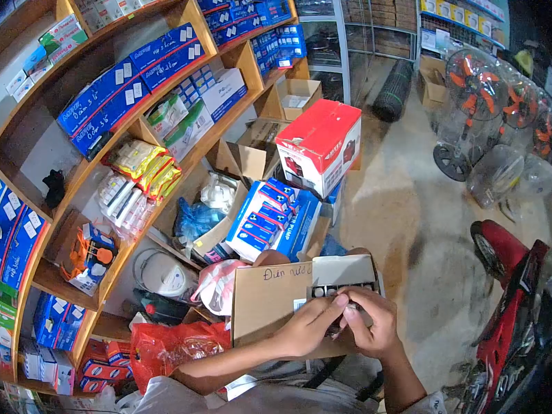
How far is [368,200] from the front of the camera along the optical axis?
4.069 feet

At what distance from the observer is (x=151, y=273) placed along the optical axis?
31.75 inches

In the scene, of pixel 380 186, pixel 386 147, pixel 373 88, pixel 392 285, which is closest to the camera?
pixel 392 285

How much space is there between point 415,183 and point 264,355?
1450mm

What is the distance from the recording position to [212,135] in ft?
2.735

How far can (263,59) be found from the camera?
104.4 cm

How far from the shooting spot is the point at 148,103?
19.49 inches

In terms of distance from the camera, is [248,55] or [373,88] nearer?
[248,55]

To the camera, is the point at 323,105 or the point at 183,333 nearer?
the point at 183,333

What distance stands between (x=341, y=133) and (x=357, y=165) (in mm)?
695

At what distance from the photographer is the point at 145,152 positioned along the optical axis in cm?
57.4

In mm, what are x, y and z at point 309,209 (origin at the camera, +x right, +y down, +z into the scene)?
(136, 10, 868)

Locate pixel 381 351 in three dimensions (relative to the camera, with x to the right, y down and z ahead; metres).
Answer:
(0.150, 0.198, 0.216)

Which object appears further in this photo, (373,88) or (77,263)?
(373,88)

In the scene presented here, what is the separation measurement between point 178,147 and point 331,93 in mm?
1410

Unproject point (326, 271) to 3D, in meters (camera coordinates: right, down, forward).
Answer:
(0.093, 0.118, 0.373)

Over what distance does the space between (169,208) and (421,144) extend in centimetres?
189.1

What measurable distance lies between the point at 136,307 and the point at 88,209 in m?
0.567

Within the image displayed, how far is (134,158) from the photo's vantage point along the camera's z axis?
555 mm

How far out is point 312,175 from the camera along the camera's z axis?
850 mm

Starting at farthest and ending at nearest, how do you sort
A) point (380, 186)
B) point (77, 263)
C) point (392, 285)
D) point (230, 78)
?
1. point (380, 186)
2. point (392, 285)
3. point (230, 78)
4. point (77, 263)

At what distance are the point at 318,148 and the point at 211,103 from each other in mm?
498

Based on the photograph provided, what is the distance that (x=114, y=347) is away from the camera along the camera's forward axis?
23.70 inches
